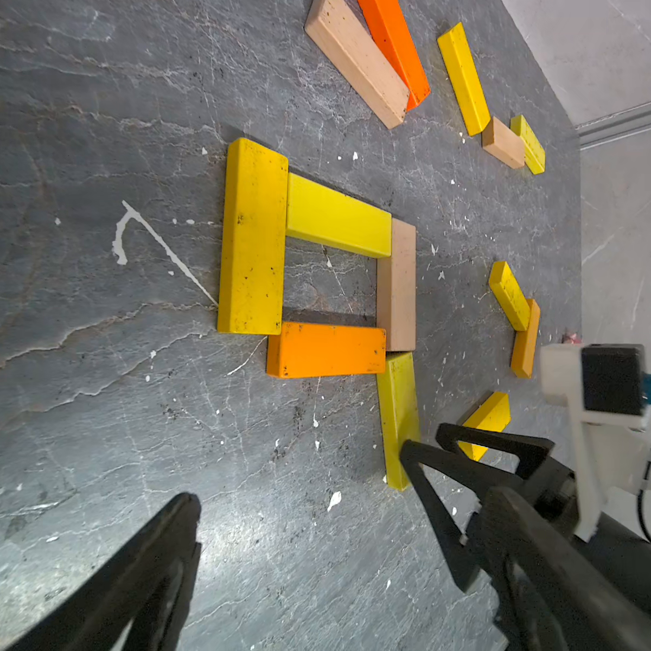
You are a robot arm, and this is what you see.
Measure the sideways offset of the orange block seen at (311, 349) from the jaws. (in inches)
Left by 0.7 inches
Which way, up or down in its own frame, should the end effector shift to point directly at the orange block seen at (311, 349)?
Down
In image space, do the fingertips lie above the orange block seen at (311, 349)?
No
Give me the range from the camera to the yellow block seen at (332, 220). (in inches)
8.5 inches
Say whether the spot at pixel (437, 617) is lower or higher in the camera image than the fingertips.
Lower
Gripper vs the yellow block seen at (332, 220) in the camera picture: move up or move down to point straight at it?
Up
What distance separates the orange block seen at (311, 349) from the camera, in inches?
8.0 inches
